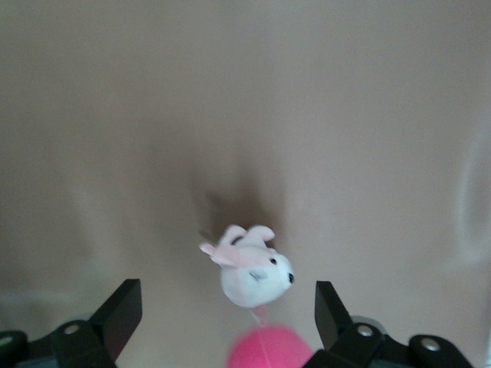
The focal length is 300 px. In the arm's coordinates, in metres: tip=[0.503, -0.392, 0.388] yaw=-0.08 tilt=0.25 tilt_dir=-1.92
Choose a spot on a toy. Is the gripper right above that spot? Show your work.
Toy: at (256, 276)
Going straight down, the gripper lands at: (256, 155)
Offset right in the image ~ 0.004 m
Offset up in the image ~ -0.182 m
Image right, in the arm's axes = (cos(yaw), sin(yaw)) = (cos(-0.08), sin(-0.08)) = (0.997, -0.080)
Image up, in the arm's axes = (-sin(yaw), cos(yaw)) = (0.080, 0.997)
Move = offset right * image right + offset up * image up = 0.004 * (0.997, -0.080) + (-0.182) * (0.080, 0.997) = (-0.011, -0.182) m
New position = tip + move = (0.503, -0.392) + (-0.011, -0.182) = (0.492, -0.574) m
Length of the move = sqrt((-0.011)**2 + (-0.182)**2) = 0.182 m
Lined up (within 0.02 m)? 0.182 >= 0.02, so no
